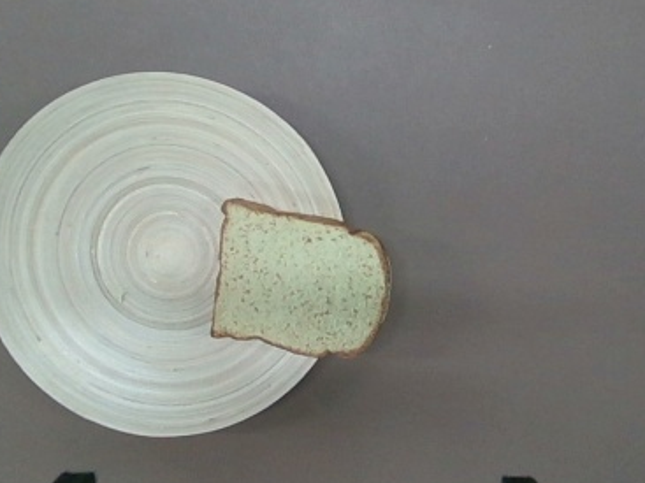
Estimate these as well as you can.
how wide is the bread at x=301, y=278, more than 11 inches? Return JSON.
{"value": false}
